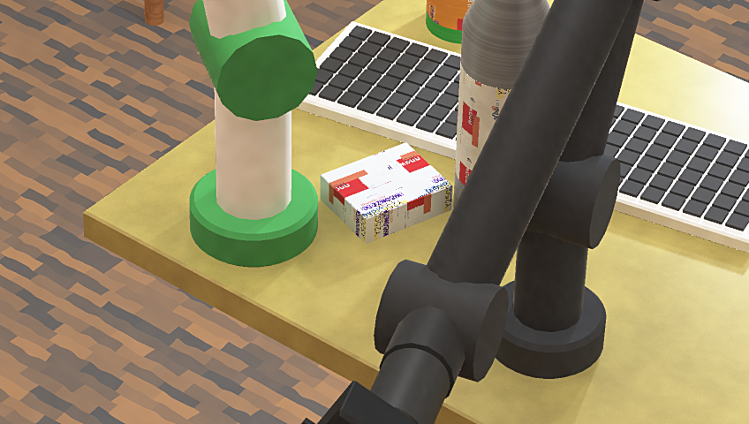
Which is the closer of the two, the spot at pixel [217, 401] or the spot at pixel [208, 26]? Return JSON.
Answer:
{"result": "spot at pixel [208, 26]"}
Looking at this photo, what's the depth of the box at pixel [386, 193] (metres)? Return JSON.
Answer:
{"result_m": 2.24}
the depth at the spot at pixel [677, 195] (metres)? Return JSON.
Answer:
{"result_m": 2.26}
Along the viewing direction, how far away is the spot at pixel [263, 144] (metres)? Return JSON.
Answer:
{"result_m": 2.15}
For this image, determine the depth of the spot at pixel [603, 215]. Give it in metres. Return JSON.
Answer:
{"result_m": 2.03}
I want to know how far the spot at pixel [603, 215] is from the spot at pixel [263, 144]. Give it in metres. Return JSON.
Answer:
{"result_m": 0.29}
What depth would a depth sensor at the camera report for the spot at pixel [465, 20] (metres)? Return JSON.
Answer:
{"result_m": 2.15}
